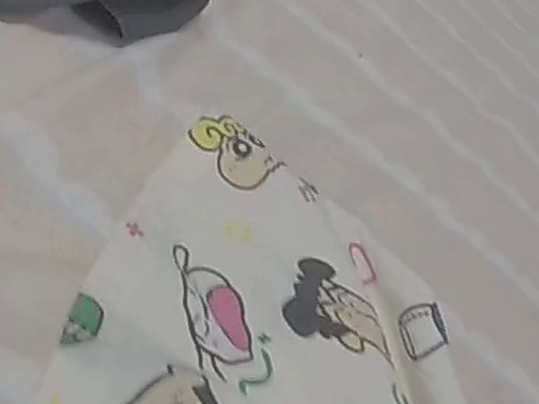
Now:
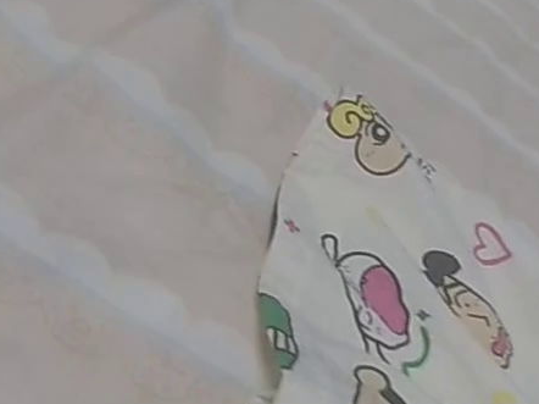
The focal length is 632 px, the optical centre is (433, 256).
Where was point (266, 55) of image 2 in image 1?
[193, 128]
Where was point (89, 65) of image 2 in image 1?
[2, 134]
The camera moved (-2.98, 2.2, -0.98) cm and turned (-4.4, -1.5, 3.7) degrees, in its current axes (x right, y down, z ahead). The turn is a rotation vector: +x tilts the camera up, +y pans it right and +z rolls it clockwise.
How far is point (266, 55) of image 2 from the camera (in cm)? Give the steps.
Same point in image 1: (193, 128)
Lens distortion: too large to triangulate
Depth ≈ 29.6 cm
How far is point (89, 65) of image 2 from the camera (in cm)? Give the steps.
Same point in image 1: (2, 134)
Lens distortion: too large to triangulate
Depth ≈ 22.7 cm
